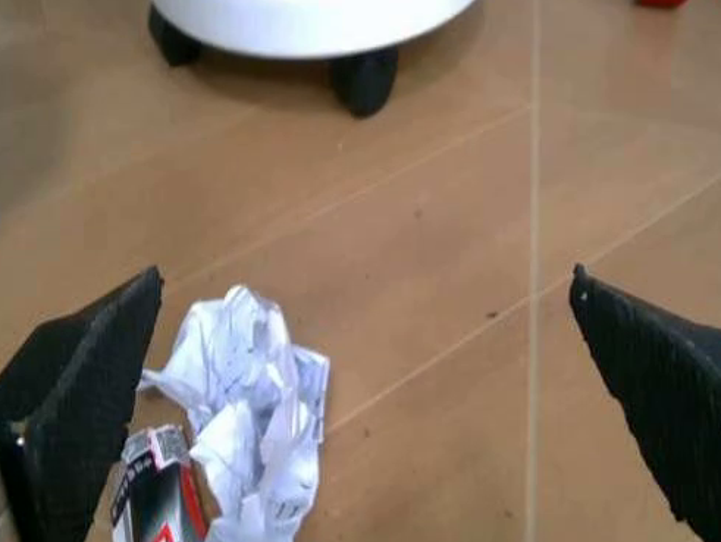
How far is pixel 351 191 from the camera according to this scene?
16.81 inches

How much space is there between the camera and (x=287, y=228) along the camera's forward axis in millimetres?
400

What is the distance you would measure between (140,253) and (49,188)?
0.407 feet

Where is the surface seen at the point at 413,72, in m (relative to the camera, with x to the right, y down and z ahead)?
(0.058, -0.165, 0.536)

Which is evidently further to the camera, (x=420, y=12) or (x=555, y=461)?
(x=420, y=12)

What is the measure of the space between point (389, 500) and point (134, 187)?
31.0 cm

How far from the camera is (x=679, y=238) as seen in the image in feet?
1.34

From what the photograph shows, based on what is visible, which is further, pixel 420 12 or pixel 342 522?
pixel 420 12

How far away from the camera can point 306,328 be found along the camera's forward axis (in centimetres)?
34.6

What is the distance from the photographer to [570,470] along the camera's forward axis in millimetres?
298

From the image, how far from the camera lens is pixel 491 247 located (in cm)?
39.6

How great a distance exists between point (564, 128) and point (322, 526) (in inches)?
14.76

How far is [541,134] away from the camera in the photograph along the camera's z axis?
480 mm

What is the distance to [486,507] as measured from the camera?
28.3 cm

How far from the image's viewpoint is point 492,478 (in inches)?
11.52

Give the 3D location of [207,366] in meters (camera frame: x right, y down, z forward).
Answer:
(-0.098, 0.046, 0.298)

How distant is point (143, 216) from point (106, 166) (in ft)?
0.24

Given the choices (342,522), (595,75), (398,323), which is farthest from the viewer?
(595,75)

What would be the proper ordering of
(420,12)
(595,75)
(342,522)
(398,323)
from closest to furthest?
(342,522)
(398,323)
(420,12)
(595,75)

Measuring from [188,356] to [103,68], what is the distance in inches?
14.63

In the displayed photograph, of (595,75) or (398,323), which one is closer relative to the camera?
(398,323)

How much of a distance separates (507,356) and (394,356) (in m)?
0.08

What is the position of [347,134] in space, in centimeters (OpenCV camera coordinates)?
(-1.3, -10.1, 47.2)
